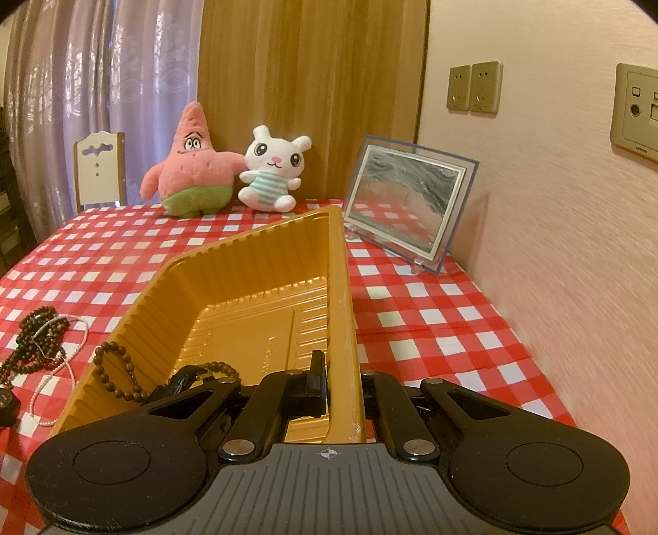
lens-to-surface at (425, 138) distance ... 59.9 cm
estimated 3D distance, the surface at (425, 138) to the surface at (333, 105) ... 21.3 cm
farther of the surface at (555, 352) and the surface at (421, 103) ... The surface at (421, 103)
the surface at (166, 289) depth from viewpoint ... 26.8 cm
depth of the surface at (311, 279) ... 29.4 cm
